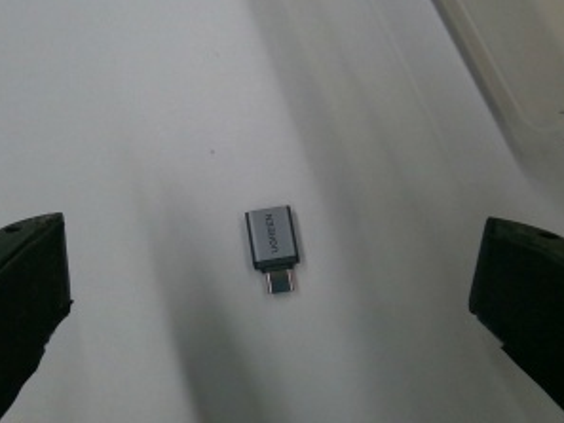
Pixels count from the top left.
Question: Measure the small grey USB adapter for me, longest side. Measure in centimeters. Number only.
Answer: 2.6

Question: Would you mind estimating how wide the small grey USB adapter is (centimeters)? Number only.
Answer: 1.3

